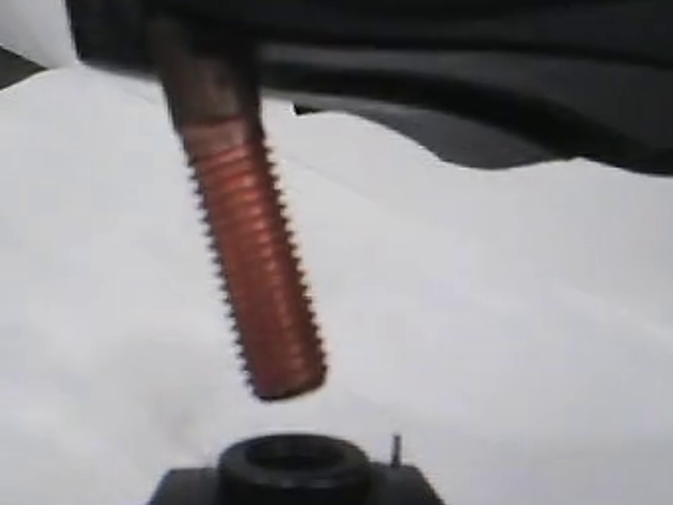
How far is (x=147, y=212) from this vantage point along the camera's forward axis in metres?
0.611

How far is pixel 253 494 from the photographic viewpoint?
0.104m

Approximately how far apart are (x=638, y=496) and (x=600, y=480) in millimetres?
19

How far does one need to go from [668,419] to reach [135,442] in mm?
308

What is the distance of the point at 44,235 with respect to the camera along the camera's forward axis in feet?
1.832

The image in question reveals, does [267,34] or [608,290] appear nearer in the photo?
[267,34]

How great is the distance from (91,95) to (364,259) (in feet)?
0.855

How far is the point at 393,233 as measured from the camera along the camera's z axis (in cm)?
66.5

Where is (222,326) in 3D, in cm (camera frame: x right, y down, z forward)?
(-6.3, 4.1, 53.2)

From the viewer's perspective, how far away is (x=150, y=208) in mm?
617

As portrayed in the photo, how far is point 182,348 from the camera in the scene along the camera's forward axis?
505 mm

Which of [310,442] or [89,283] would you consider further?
[89,283]

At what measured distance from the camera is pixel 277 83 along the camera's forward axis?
11.5 centimetres

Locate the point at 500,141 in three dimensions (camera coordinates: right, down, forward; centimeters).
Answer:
(2.4, -1.6, 14.3)

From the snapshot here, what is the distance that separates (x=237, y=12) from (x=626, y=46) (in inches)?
1.82

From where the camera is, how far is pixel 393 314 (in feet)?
1.899

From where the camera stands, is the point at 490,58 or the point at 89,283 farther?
the point at 89,283

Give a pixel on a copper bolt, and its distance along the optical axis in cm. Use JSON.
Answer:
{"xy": [257, 259], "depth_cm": 10.7}
